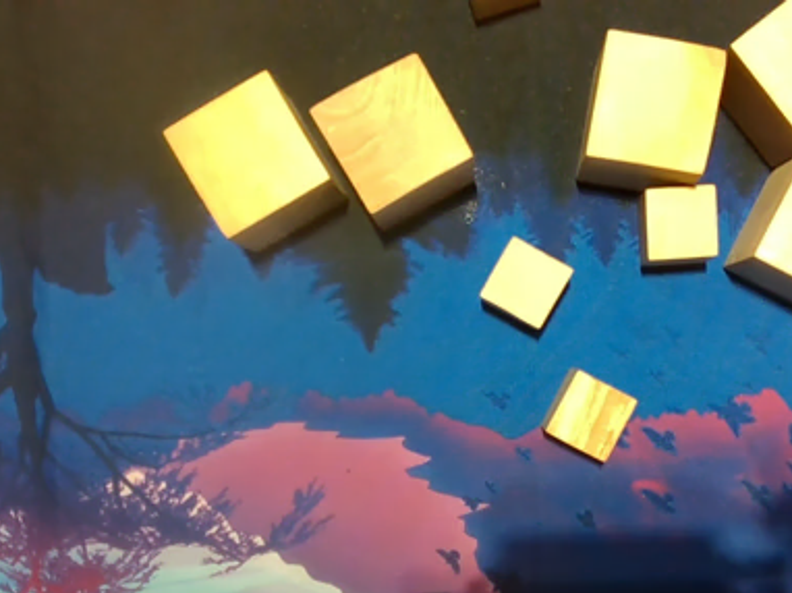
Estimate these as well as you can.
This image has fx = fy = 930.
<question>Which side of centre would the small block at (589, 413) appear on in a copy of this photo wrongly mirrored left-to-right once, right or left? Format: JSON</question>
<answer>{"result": "left"}</answer>
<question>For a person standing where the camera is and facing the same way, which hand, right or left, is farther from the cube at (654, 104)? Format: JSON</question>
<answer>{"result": "left"}</answer>
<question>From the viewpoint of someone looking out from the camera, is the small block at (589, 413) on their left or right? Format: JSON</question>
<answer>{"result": "right"}</answer>
